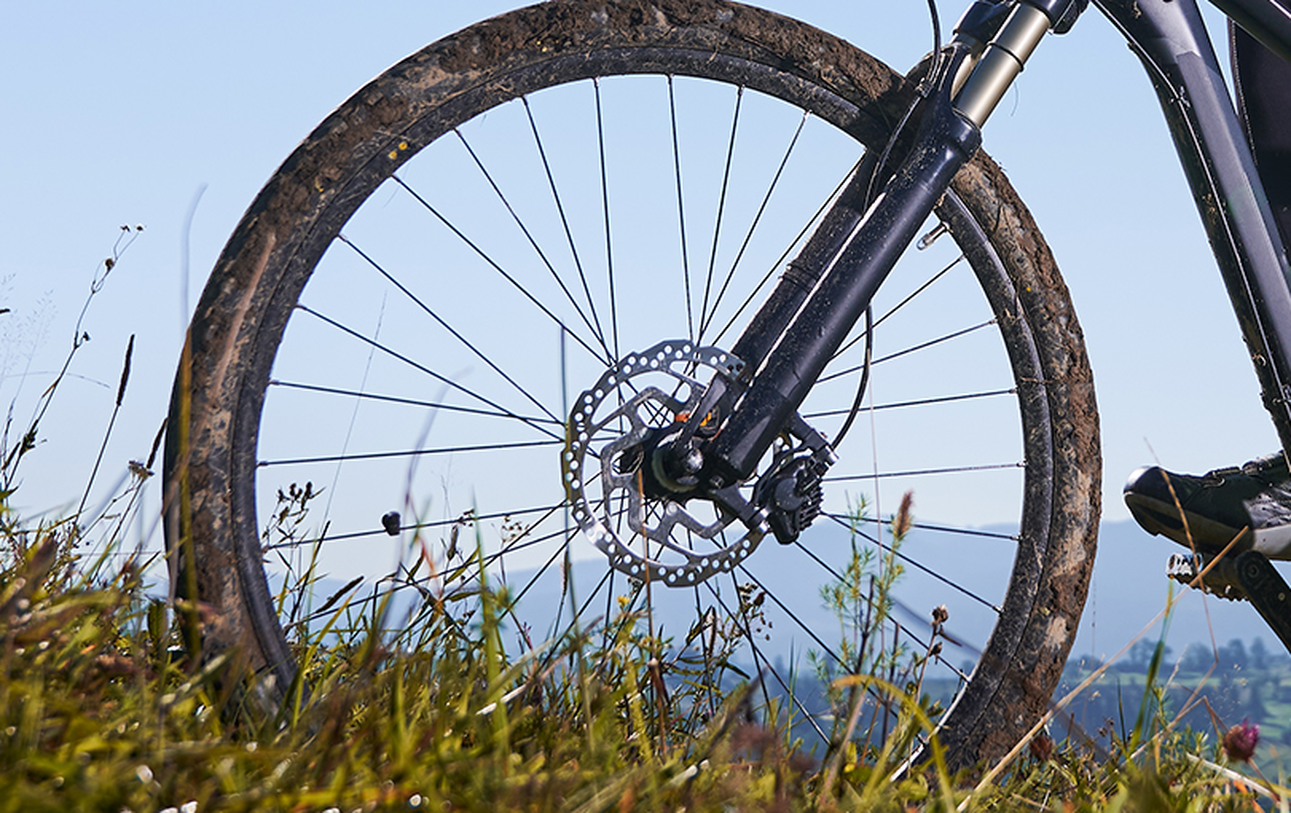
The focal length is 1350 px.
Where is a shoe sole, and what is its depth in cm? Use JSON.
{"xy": [1175, 525], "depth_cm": 122.6}
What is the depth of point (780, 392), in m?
0.94
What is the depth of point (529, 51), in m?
0.94
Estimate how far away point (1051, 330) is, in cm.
111.0
